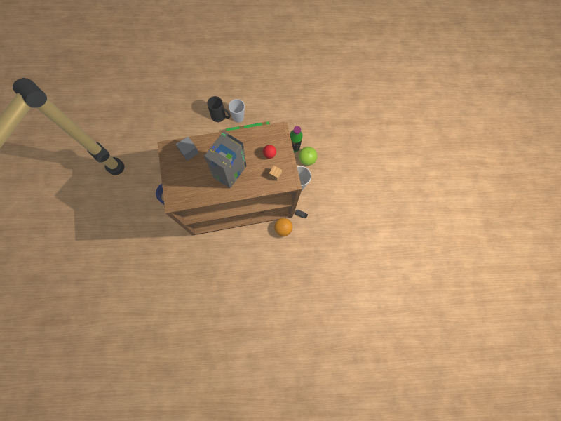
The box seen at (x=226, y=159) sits eighty-six centimetres from the camera.
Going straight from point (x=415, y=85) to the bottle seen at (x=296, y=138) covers seventy centimetres.
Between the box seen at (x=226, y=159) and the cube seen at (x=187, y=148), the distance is twenty centimetres.
